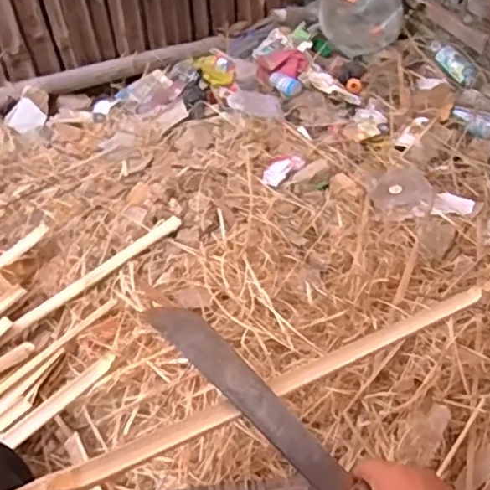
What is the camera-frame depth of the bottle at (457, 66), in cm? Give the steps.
Edges: (430, 45), (475, 80)
Actual size parallel to the image plane ≈ 13.7 cm
Size in pixels = sqrt((475 - 430)^2 + (80 - 45)^2) = 57 px
Focal length ≈ 610 px
Depth = focal length * actual size / size in pixels = 610 * 13.7 / 57 = 146.6 cm
